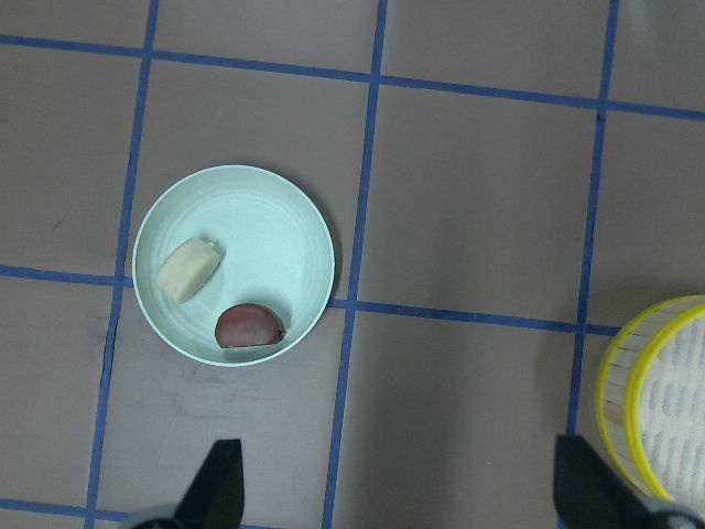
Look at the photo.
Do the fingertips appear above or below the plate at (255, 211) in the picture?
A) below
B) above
A)

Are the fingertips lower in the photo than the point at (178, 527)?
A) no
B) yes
A)

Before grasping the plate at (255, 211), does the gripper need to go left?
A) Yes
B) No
A)

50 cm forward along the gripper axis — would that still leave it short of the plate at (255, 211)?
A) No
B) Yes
A)

